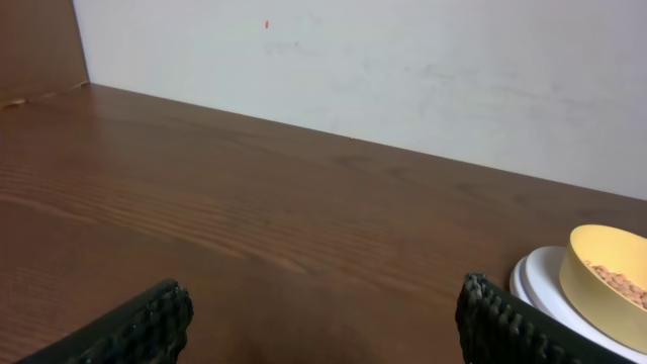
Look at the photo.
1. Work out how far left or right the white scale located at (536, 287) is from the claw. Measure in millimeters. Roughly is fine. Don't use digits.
right by one hundred ninety-nine millimetres
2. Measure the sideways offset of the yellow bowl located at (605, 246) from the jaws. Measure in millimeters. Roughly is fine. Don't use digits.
right by two hundred seventy-eight millimetres
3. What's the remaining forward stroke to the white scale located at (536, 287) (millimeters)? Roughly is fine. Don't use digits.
one hundred sixty-two millimetres
